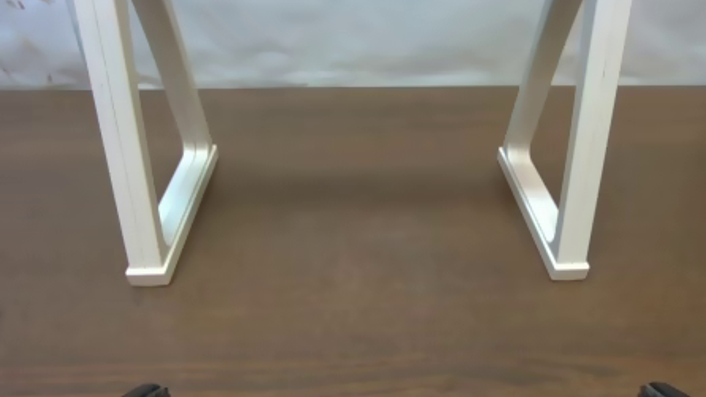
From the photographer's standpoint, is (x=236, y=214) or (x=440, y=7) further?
(x=440, y=7)

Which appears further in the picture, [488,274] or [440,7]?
[440,7]

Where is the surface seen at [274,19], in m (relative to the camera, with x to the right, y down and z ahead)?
(-0.083, -0.193, 0.586)

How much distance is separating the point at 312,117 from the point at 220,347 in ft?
0.997

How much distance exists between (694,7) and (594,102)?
431 millimetres

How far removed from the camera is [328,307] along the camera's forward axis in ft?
1.100

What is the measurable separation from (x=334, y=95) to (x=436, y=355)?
37.4 cm

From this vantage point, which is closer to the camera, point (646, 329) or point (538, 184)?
point (646, 329)

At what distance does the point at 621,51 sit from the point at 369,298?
0.218 m

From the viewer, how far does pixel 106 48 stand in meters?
0.300

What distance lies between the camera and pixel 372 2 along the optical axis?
0.580 metres

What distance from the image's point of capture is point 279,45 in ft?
1.970

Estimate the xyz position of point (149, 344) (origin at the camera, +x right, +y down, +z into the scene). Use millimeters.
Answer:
(-120, 87, 314)

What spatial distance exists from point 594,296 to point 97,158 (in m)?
0.433

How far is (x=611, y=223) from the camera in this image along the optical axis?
40.4 cm

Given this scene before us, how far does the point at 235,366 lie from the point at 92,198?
219 millimetres

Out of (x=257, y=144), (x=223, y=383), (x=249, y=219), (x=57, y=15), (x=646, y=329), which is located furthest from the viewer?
(x=57, y=15)

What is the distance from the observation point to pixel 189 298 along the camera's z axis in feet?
1.130

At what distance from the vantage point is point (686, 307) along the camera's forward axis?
0.327 metres

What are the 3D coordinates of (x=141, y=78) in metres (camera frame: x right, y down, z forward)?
(-0.233, -0.133, 0.610)

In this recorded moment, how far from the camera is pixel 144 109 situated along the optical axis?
572 millimetres

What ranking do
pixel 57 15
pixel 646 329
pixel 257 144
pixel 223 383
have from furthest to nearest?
1. pixel 57 15
2. pixel 257 144
3. pixel 646 329
4. pixel 223 383

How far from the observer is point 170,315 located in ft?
1.092
